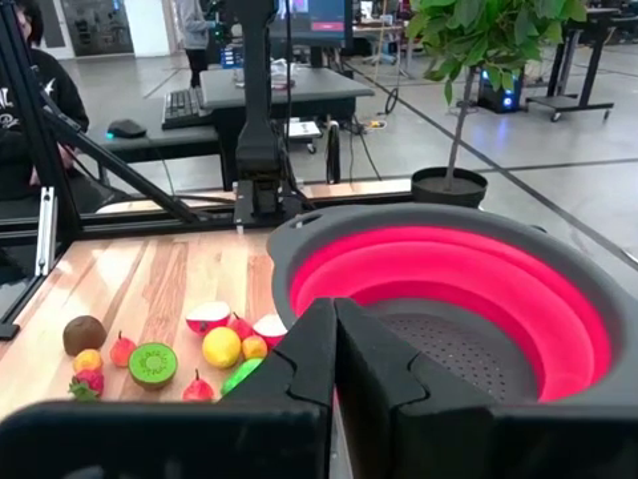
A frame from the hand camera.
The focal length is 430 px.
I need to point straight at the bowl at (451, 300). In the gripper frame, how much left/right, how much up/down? right by 4.0 in and down by 3.6 in
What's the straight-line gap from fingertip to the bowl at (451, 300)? roughly 8.9 in
